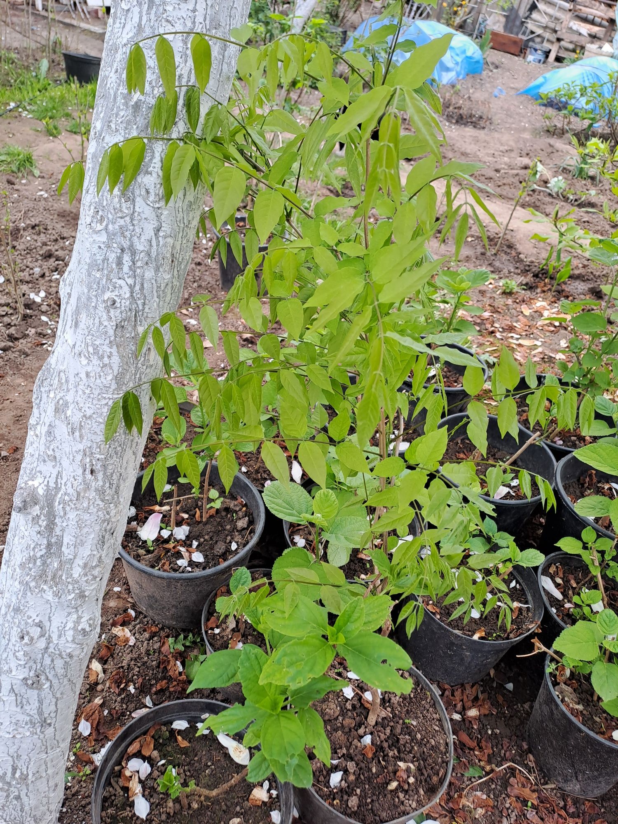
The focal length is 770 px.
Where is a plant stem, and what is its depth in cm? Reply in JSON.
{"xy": [206, 490], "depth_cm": 123.4}
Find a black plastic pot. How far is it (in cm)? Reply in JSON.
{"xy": [193, 585], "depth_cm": 113.3}
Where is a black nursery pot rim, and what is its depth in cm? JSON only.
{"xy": [210, 569], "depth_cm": 112.1}
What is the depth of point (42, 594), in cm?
80.5
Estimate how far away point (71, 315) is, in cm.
75.9
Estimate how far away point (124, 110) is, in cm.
70.9
